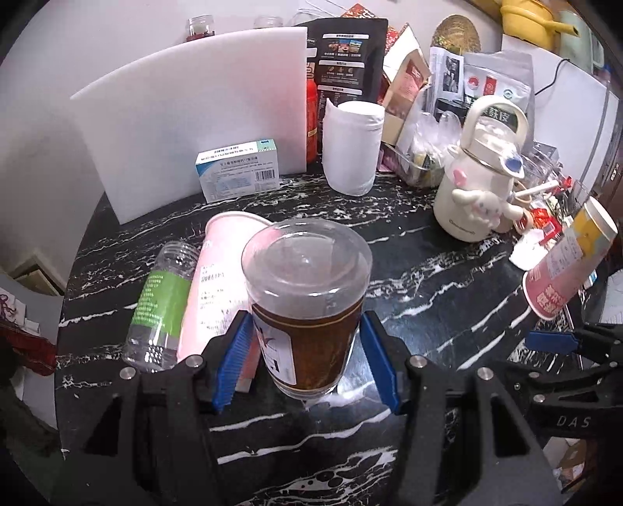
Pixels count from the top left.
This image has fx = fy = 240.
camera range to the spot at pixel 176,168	32.5 centimetres
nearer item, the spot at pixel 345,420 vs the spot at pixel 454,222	The spot at pixel 345,420
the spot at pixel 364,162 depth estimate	32.3 centimetres
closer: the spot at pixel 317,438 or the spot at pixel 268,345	The spot at pixel 268,345
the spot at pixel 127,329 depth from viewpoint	20.9 centimetres
